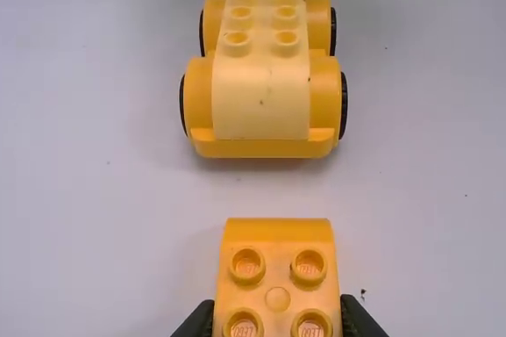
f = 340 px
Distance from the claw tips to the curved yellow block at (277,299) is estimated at 0.012 metres.
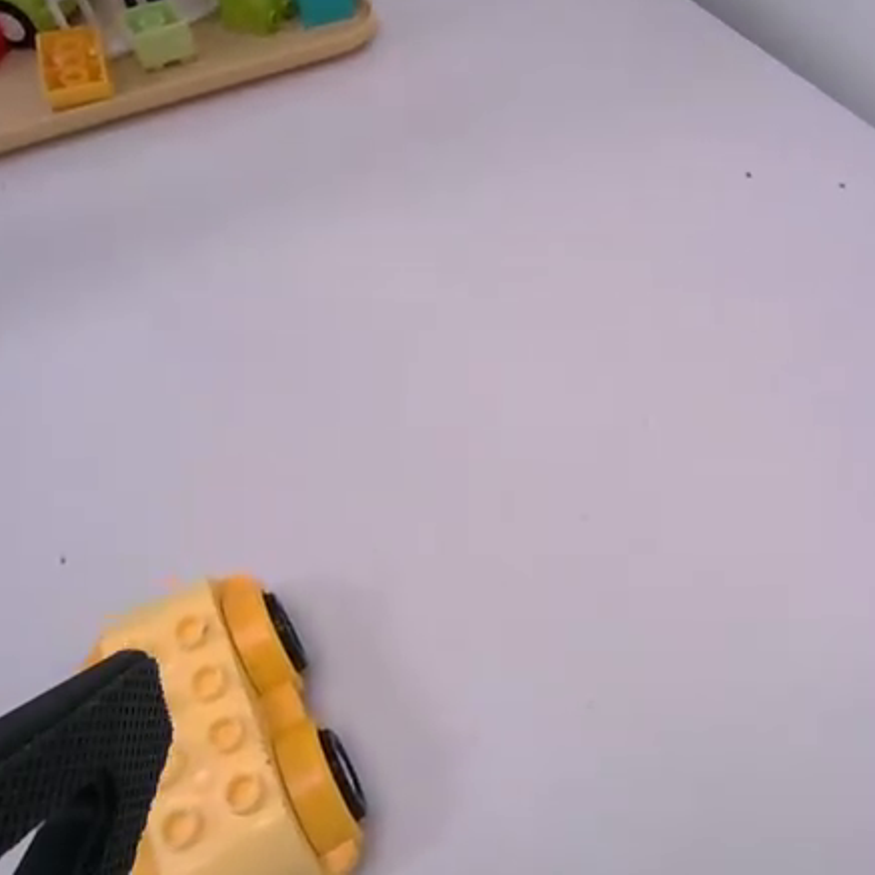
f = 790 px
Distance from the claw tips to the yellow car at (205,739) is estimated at 0.146 metres.
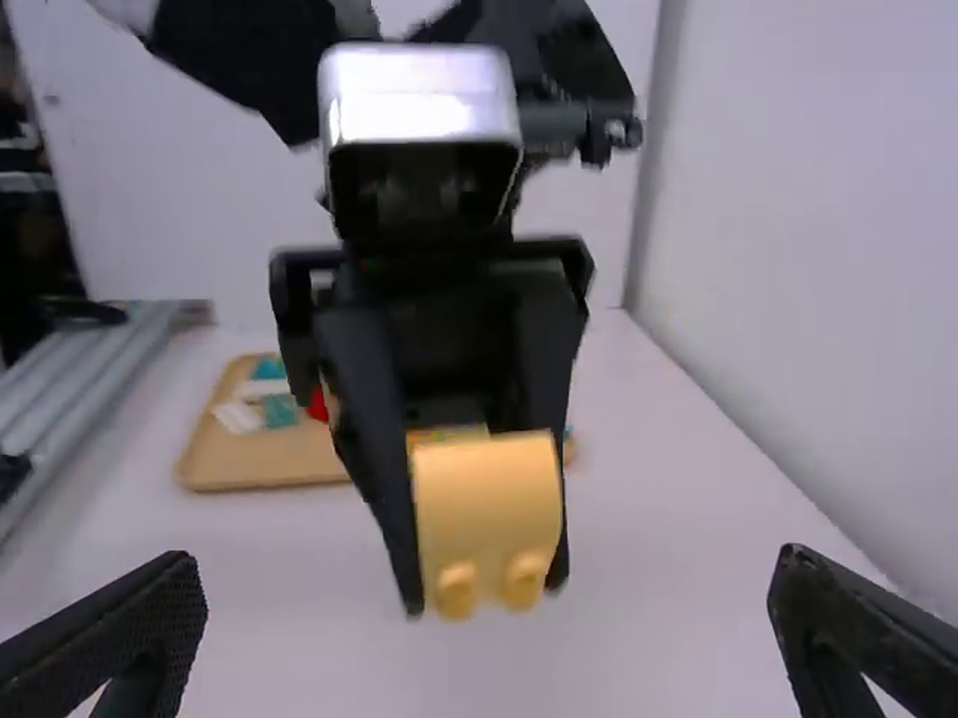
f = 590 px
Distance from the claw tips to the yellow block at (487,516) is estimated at 0.030 metres.
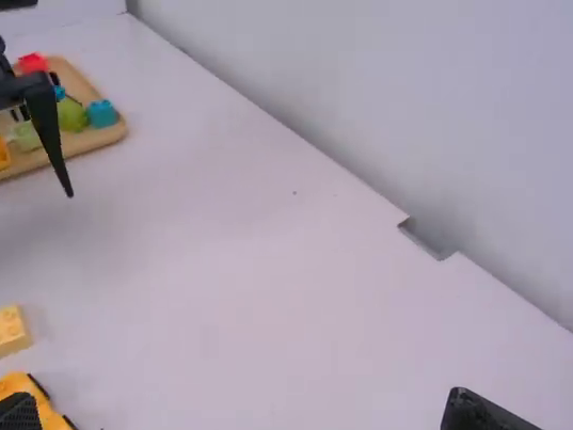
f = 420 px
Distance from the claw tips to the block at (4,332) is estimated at 0.317 metres.
